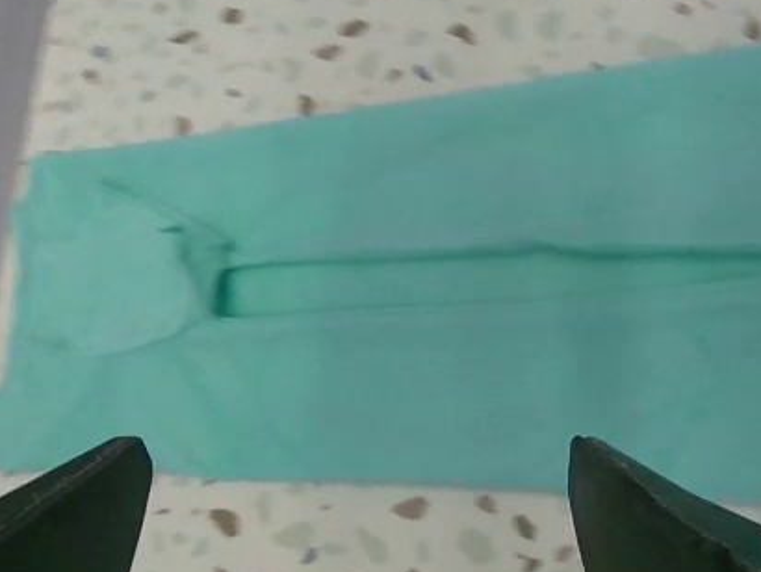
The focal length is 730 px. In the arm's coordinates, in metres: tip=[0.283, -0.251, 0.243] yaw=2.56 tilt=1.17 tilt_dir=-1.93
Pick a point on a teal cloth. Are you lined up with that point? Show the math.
Teal cloth: at (637, 255)
Where the gripper would land if it went straight down: (594, 501)
Offset right in the image: about 0.030 m
Offset up in the image: about 0.122 m
Image right, in the arm's axes = (cos(yaw), sin(yaw)) = (cos(2.56), sin(2.56)) = (-0.836, 0.549)
Image up, in the arm's axes = (-sin(yaw), cos(yaw)) = (-0.549, -0.836)
Move = offset right * image right + offset up * image up = 0.030 * (-0.836, 0.549) + 0.122 * (-0.549, -0.836) = (-0.092, -0.086) m
Target = tip + move = (0.283, -0.251) + (-0.092, -0.086) = (0.191, -0.337) m
Length of the move = sqrt((-0.092)^2 + (-0.086)^2) = 0.126 m
Lined up (within 0.02 m)? 0.126 >= 0.02, so no
